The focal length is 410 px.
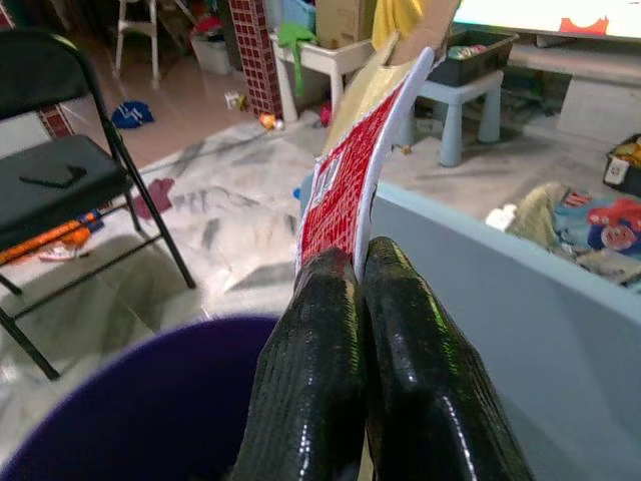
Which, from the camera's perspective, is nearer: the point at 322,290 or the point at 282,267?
the point at 322,290

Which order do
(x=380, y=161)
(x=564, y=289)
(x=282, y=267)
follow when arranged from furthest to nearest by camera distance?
(x=282, y=267), (x=564, y=289), (x=380, y=161)

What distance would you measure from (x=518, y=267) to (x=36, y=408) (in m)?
1.082

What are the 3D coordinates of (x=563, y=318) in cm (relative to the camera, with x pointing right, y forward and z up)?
(15.9, 26.2, -5.5)

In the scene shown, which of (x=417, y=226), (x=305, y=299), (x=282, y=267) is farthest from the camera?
(x=282, y=267)

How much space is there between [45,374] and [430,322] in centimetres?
116.2

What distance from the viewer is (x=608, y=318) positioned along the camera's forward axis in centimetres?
24.1

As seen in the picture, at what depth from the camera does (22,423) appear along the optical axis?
0.915m

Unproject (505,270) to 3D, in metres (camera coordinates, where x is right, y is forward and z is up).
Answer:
(0.131, 0.281, -0.025)

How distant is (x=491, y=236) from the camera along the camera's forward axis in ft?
0.936

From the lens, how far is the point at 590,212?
0.963 metres

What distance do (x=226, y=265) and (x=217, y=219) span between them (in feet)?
0.782

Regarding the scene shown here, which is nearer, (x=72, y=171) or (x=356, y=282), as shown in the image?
(x=356, y=282)

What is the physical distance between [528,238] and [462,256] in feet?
2.106

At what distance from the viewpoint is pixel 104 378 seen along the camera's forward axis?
0.982 feet

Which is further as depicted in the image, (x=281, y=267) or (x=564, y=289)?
(x=281, y=267)

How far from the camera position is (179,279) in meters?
1.195

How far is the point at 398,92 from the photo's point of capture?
0.097 m

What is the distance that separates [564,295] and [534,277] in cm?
2.0

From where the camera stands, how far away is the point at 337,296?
67 mm

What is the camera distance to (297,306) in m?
0.067

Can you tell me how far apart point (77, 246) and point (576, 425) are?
4.772 feet

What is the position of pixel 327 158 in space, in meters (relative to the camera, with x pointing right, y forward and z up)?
(0.004, 0.159, 0.029)
